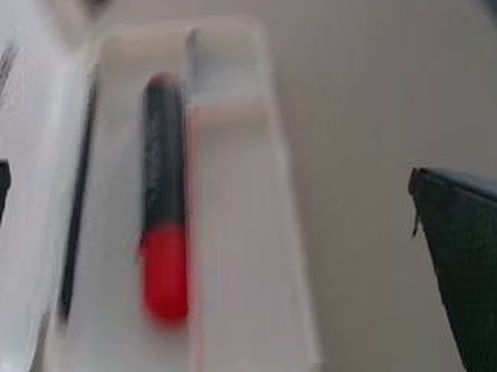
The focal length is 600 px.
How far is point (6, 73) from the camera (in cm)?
25.3
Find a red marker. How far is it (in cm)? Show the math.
Pixel: (163, 231)
Endpoints: (145, 199), (184, 199)
Size in pixels = 184 - 145 = 39 px
Physical size: about 1.5 cm
Distance = focal length * physical size / size in pixels = 600 * 1.5 / 39 = 23.1 cm
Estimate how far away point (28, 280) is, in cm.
22.0
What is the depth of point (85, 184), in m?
0.256
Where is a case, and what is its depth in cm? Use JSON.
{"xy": [0, 52], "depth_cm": 25.1}
